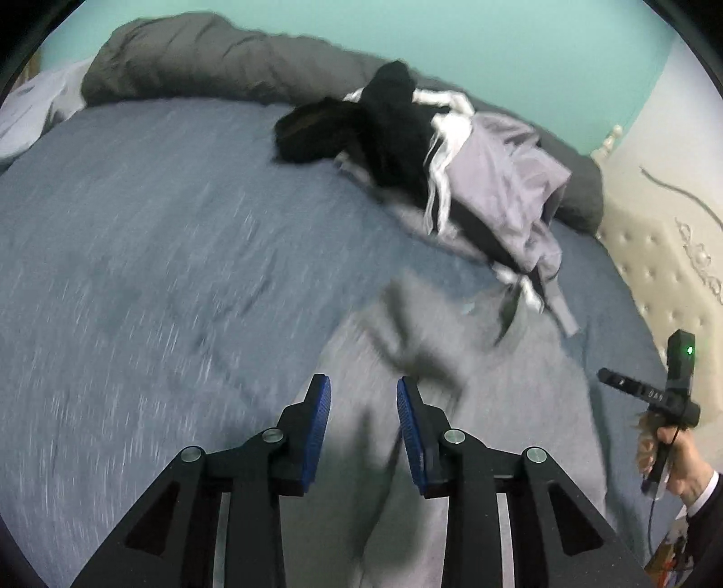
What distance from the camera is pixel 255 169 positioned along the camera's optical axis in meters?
0.327

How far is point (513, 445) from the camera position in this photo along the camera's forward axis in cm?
18.5

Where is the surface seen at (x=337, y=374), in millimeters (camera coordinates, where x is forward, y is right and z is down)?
(208, -17, 49)

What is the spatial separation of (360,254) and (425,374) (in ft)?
0.523

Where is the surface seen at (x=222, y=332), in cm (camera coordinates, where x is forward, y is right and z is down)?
(19.3, -10.5, 1.7)

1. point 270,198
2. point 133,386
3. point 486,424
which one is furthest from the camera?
point 270,198

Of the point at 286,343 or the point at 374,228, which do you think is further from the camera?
the point at 374,228

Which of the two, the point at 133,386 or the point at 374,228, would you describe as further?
the point at 374,228

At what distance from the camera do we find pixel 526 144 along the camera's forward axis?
20.46 inches

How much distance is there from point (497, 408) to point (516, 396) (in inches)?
1.30

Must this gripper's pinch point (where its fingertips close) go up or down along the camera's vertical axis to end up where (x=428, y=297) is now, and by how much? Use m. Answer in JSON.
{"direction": "up", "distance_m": 0.044}

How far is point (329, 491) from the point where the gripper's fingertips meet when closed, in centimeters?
8.8

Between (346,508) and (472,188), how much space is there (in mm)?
387

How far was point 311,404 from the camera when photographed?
0.314 feet

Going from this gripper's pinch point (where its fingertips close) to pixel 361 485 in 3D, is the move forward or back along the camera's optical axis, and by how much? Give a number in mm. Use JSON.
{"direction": "forward", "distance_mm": 31}

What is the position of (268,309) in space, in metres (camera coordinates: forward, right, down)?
(0.219, -0.075, 0.000)

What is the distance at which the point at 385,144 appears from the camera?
0.312 m

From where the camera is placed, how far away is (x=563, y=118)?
0.687 m

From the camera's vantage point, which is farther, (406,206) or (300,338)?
(406,206)

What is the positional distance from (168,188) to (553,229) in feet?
3.103

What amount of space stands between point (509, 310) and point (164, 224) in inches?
15.21

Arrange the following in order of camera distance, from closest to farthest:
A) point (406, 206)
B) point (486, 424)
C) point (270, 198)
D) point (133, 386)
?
point (133, 386) → point (486, 424) → point (270, 198) → point (406, 206)

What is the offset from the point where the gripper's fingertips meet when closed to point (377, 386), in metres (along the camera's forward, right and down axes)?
(0.083, 0.014, 0.026)

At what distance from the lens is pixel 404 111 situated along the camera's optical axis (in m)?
0.304

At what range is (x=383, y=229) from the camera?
0.339 m

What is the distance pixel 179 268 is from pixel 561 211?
101.8 cm

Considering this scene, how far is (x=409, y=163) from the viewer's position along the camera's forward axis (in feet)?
1.011
